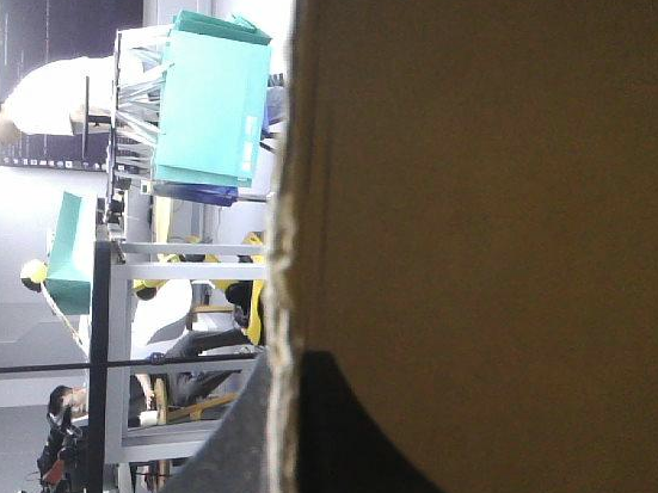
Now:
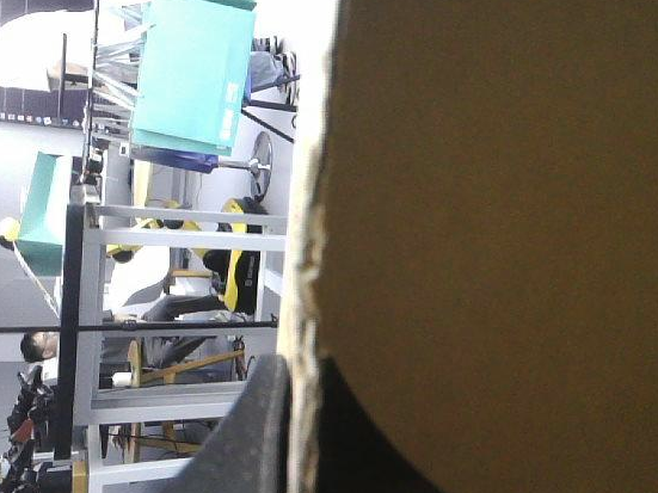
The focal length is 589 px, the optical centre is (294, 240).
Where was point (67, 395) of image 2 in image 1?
[97, 433]
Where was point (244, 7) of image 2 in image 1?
[259, 43]
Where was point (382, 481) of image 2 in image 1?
on the gripper
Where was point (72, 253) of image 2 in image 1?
[100, 288]
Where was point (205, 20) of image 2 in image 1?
[222, 57]
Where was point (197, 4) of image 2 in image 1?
[214, 42]
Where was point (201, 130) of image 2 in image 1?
[221, 164]
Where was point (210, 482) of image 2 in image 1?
on the gripper
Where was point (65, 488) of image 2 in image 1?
out of view
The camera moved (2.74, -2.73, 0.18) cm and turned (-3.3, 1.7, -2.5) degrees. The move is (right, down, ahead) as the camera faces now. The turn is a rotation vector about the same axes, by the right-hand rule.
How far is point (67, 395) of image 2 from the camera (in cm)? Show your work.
Same point in image 1: (97, 433)
Lens distortion: small
Without the rotation = (97, 433) rotated by (3.3, -1.7, 2.5) degrees = (73, 389)
Disparity in x = 73 - 67 = 6 px, too small to triangulate
Depth by eye ≈ 267.7 cm
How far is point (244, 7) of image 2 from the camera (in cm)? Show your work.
Same point in image 1: (259, 43)
Lens distortion: small
Without the rotation = (259, 43) rotated by (3.3, -1.7, 2.5) degrees = (250, 2)
Disparity in x = 250 - 244 = 6 px, too small to triangulate
Depth by eye ≈ 281.9 cm
